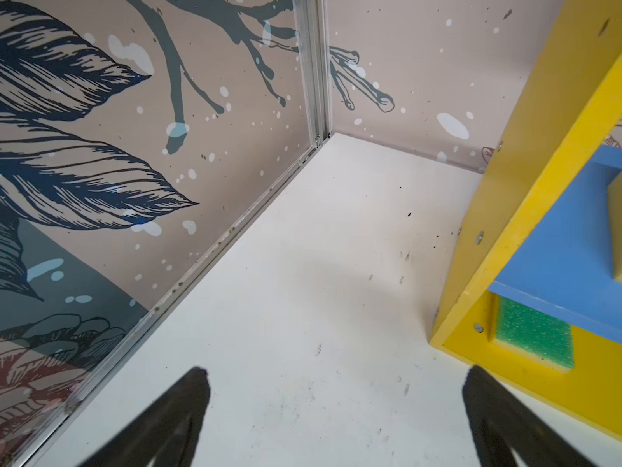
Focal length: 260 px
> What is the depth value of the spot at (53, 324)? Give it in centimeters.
31.6 cm
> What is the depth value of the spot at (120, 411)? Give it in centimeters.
29.2 cm
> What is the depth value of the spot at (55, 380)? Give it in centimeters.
33.5 cm
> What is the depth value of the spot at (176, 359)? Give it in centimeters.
31.5 cm
